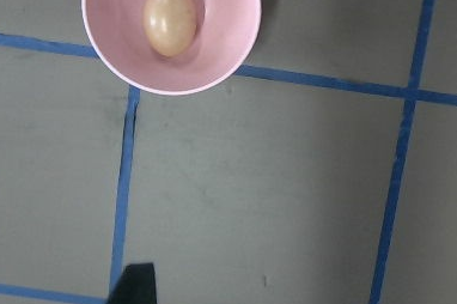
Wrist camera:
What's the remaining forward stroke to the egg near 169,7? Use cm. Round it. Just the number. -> 30
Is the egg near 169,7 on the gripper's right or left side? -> left
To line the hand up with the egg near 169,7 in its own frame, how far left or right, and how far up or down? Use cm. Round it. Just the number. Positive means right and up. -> -10, 8
